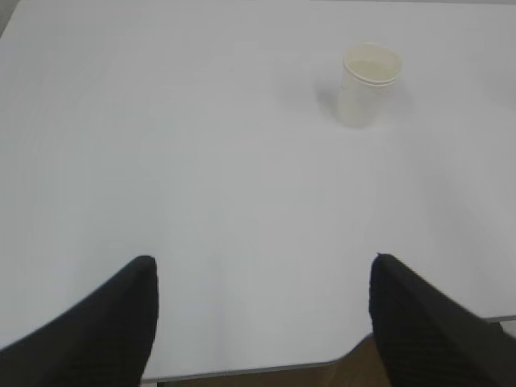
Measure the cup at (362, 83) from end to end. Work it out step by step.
Real size ≈ 10.1 cm
Endpoints: (344, 124), (380, 46)
Size in the image = √((380 - 344)² + (124 - 46)²) = 86 px
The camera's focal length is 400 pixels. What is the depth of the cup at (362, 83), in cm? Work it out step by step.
Depth = focal length · real size / size in the image = 400 · 10.1 / 86 = 47.0 cm
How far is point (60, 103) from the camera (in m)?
0.499
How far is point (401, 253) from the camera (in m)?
0.402
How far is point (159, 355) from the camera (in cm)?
33.1
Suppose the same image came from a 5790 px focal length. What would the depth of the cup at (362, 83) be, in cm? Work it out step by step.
Depth = focal length · real size / size in the image = 5790 · 10.1 / 86 = 680.0 cm
